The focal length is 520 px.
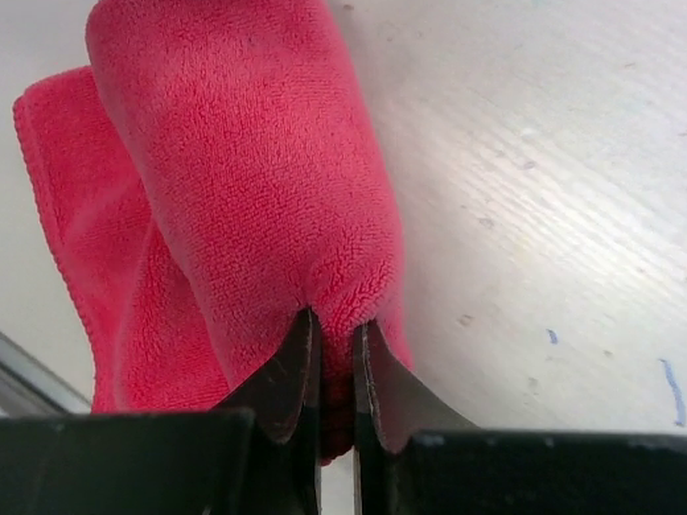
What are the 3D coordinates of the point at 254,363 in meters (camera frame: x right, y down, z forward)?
(-0.024, 0.028, 0.138)

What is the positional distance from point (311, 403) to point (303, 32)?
0.369ft

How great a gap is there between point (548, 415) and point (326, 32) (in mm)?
150

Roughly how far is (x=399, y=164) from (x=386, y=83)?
3.0 centimetres

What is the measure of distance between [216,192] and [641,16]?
155mm

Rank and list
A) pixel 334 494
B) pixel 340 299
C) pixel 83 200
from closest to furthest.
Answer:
pixel 340 299
pixel 83 200
pixel 334 494

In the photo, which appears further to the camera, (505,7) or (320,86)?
(505,7)

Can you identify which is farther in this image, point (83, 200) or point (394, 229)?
point (83, 200)

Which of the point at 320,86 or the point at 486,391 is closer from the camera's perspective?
the point at 320,86

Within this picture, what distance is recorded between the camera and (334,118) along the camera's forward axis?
147mm

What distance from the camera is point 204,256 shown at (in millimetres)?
140

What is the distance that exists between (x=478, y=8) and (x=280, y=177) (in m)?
0.105

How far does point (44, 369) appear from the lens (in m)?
0.218

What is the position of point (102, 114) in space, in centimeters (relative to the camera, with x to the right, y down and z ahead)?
(-8.1, -4.8, 17.5)

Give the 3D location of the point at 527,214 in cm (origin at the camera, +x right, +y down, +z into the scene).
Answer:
(6.5, -1.5, 18.4)

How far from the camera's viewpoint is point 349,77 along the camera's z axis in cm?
16.0

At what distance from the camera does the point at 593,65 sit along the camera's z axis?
0.179 m

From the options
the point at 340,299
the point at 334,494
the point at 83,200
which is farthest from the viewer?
the point at 334,494

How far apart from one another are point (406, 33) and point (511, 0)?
0.126 ft

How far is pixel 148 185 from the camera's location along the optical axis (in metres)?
0.151

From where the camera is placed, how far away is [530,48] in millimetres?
183

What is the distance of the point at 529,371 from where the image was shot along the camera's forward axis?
7.27 inches

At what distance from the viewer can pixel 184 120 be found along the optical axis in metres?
0.143
